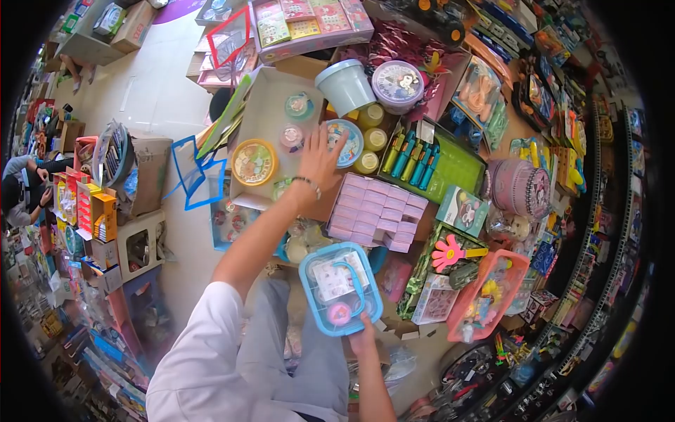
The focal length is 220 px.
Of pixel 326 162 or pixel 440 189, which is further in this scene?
pixel 440 189

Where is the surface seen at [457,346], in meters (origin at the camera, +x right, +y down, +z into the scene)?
(1.247, 1.339, 1.503)

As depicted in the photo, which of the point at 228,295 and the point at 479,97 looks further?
the point at 479,97

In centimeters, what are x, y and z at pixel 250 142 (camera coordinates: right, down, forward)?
(-21.3, -17.9, 54.6)

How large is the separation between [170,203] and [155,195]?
11.7 cm

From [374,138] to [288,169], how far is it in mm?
276

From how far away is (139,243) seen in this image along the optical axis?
3.134ft

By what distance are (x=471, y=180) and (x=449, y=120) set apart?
0.24m

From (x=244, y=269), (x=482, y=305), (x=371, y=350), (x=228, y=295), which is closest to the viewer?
(x=228, y=295)

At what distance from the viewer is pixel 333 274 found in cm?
55.2

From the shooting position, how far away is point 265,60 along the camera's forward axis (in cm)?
41.6

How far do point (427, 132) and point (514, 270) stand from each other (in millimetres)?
846

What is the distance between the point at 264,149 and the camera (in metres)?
0.55

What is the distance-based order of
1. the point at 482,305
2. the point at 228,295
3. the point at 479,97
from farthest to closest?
the point at 482,305, the point at 479,97, the point at 228,295

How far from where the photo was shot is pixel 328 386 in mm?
466

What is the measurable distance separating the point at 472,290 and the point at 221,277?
87.9 centimetres

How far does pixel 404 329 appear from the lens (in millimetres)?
1319

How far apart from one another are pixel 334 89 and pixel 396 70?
17.1 cm

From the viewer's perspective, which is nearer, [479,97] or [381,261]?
[479,97]

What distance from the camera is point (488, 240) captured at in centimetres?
68.2

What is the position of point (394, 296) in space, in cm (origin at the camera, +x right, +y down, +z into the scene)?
(28.1, 37.7, 84.2)

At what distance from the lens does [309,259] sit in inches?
22.09

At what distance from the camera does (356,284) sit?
54.1cm
